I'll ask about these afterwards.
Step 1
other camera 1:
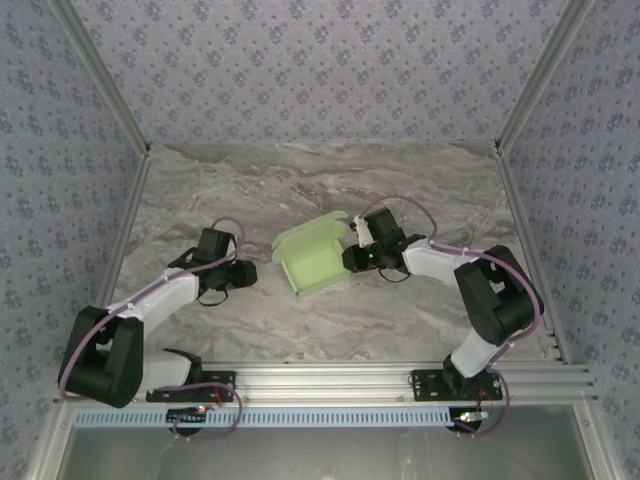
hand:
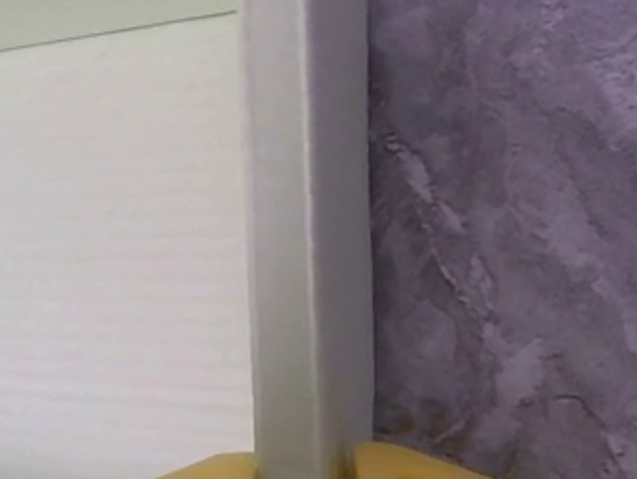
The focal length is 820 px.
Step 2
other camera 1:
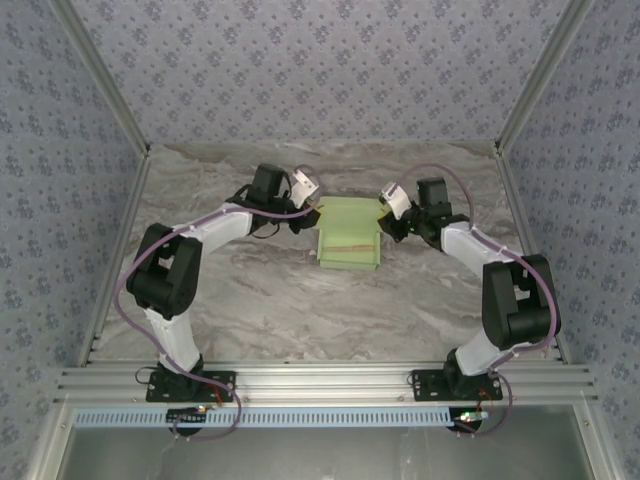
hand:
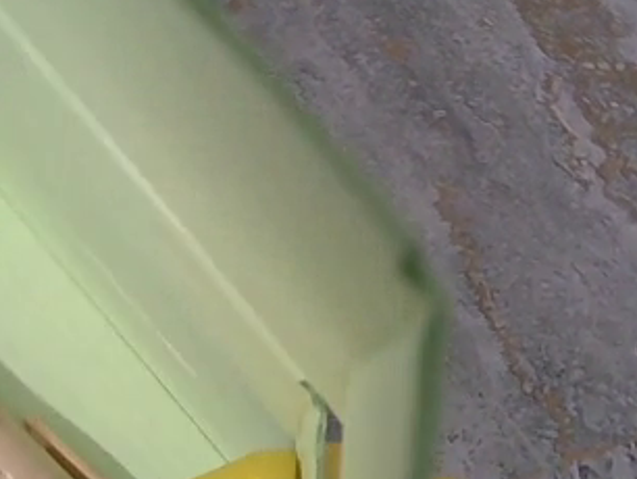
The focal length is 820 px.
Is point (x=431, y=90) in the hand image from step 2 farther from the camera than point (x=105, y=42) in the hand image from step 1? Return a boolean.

True

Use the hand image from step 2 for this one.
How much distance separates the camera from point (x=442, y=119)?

22.6 centimeters

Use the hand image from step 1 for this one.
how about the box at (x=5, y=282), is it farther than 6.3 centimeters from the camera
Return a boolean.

True

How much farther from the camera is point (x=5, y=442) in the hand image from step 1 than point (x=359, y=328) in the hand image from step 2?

8.6 centimeters

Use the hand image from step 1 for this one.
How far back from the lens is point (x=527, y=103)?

11.5 centimeters

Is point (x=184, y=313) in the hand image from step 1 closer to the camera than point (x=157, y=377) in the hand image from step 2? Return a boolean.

True

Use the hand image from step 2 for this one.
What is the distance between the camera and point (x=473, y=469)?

19.6 centimeters

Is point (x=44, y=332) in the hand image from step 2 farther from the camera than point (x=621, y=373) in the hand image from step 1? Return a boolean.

True

